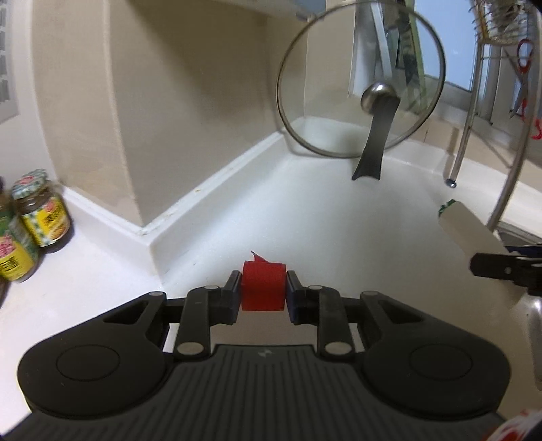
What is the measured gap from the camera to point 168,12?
0.474 ft

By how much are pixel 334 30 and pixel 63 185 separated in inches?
22.39

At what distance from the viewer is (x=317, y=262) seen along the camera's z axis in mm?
261

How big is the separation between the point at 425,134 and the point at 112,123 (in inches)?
22.15

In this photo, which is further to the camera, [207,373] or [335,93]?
[335,93]

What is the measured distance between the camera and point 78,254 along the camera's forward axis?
0.252m

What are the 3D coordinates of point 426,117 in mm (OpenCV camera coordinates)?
(335, -201, 410)

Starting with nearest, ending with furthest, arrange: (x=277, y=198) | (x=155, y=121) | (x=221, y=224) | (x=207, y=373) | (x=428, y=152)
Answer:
(x=207, y=373) < (x=155, y=121) < (x=221, y=224) < (x=277, y=198) < (x=428, y=152)

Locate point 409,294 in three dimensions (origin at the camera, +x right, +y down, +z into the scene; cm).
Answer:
(15.1, 8.2, 22.1)

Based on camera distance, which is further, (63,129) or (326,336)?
(63,129)

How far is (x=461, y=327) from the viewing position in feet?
0.587

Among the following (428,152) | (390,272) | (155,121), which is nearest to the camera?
(155,121)

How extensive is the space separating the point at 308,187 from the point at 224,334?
26.6cm

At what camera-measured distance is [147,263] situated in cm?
21.6

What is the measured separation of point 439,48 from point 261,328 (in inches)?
19.05

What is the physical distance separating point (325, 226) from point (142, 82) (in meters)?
0.257

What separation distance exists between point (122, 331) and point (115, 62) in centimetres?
16.6

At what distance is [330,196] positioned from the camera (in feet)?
1.213

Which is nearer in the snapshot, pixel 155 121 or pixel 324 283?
pixel 155 121

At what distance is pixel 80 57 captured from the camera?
0.434 ft

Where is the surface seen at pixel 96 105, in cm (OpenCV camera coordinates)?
(-13.1, -8.6, 15.1)

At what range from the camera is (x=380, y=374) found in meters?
0.047

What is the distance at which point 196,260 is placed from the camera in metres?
0.258
